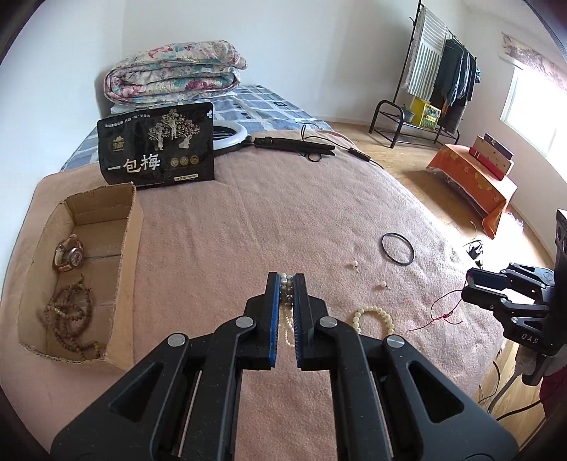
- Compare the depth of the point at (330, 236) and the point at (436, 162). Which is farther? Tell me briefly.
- That's the point at (436, 162).
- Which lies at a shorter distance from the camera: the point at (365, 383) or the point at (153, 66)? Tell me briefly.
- the point at (365, 383)
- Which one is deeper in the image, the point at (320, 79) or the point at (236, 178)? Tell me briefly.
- I'd go with the point at (320, 79).
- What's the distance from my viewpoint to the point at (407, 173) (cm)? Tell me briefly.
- 137.3 centimeters or so.
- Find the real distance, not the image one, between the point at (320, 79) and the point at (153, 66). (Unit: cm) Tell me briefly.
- Close to 137.8 centimeters.
